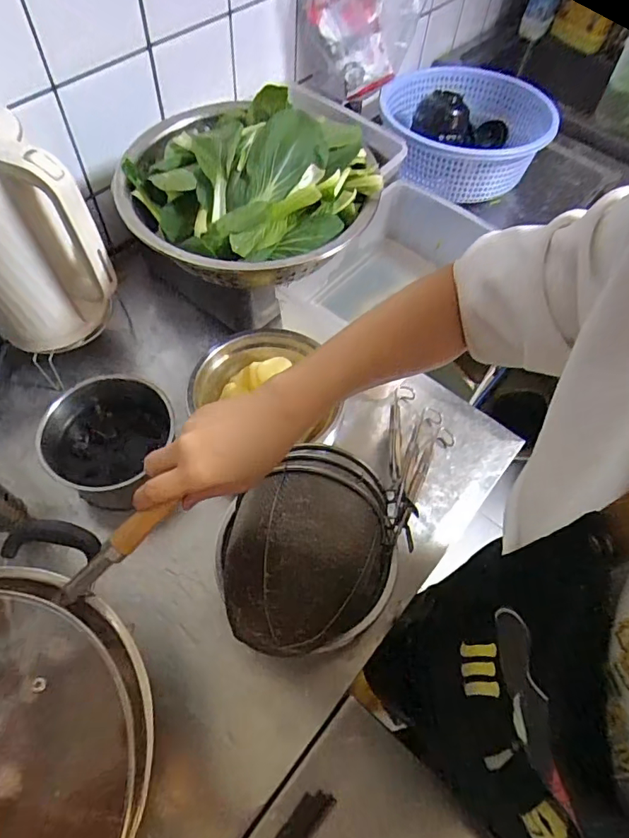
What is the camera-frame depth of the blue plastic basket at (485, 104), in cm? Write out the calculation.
Edge pixels: (381, 117), (559, 117)
Actual size parallel to the image plane ≈ 32.4 cm
Size in the image = 559 - 381 = 178 px
Focal length ≈ 510 px
Distance = focal length * actual size / size in the image = 510 * 32.4 / 178 = 92.8 cm
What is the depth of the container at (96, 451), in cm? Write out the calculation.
Edge pixels: (149, 383), (80, 497)
Actual size parallel to the image plane ≈ 16.8 cm
Size in the image = sqrt((149 - 80)^2 + (497 - 383)^2) = 133 px
Distance = focal length * actual size / size in the image = 510 * 16.8 / 133 = 64.4 cm
